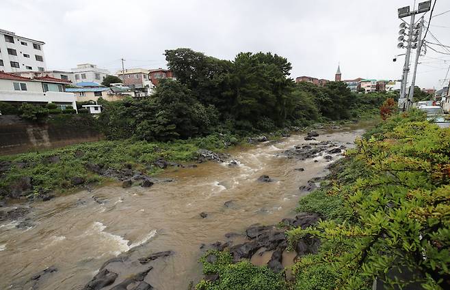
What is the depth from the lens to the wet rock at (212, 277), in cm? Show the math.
Edge pixels: (204, 277), (218, 277)
Real size parallel to the image plane ≈ 38.0 cm
Size in pixels = 218 - 204 = 14 px
Focal length ≈ 230 px
Depth = focal length · real size / size in pixels = 230 · 38.0 / 14 = 624.3 cm
